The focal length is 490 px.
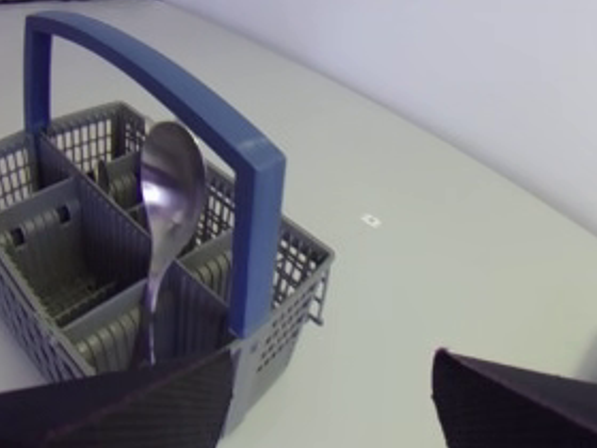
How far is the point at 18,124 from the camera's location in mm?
510

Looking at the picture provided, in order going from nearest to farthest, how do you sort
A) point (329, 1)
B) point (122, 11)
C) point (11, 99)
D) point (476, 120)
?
point (11, 99) < point (476, 120) < point (329, 1) < point (122, 11)

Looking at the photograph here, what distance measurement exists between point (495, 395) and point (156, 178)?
19.5cm

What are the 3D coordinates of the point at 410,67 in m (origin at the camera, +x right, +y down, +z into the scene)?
(0.168, -0.241, 0.702)

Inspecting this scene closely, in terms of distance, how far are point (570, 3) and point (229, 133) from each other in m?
0.573

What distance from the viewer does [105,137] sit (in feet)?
1.153

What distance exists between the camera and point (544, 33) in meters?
0.555

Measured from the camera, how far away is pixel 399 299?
1.396 ft

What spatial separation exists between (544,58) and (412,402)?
49.3 cm

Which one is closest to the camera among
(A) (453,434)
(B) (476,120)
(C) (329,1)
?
(A) (453,434)

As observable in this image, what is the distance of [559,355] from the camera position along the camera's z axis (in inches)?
16.09

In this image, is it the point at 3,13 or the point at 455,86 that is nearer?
the point at 455,86

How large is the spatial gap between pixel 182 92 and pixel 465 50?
572 mm

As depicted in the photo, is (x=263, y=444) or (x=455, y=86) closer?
(x=263, y=444)

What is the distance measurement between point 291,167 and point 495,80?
0.328 m

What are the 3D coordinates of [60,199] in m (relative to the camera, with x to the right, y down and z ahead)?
(-0.155, -0.016, 0.288)

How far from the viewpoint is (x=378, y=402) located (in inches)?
13.32

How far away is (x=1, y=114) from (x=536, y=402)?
63.8cm

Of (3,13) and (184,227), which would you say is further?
(3,13)

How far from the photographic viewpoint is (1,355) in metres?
0.295

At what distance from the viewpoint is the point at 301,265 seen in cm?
27.9

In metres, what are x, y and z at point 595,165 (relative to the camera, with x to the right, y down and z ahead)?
(0.409, -0.084, 0.578)

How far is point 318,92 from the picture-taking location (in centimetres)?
72.8
